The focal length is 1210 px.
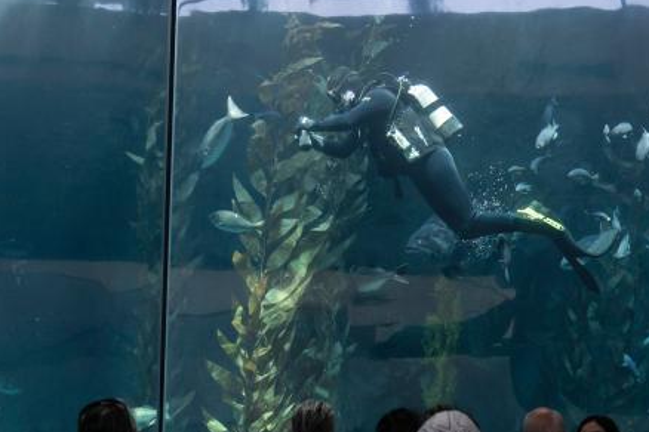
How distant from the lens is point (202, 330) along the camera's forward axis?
28.6 ft

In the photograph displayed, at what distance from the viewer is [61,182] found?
9775 millimetres

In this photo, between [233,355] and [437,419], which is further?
[233,355]

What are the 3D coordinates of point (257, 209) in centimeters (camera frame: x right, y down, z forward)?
(-49, -5, 892)

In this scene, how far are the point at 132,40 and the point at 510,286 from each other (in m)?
3.47

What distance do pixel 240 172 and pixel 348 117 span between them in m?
0.95

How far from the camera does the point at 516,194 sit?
364 inches

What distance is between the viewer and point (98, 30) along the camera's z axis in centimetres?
956

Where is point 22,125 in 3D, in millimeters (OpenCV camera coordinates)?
(-2292, -688, 9536)

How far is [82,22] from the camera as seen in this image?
9.59 m

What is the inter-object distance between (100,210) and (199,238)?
0.89 m

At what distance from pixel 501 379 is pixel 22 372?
12.1ft

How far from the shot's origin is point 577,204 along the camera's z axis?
9098 mm

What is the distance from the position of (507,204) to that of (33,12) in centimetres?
389

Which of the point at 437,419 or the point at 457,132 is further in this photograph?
the point at 457,132

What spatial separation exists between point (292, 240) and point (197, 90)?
1472 mm

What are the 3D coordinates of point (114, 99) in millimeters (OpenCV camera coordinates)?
(-1632, -904, 9731)

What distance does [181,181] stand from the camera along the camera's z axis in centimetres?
964

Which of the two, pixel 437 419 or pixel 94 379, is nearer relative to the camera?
pixel 437 419

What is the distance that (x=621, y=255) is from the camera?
30.2 feet

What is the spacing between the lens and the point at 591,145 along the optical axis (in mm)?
9069
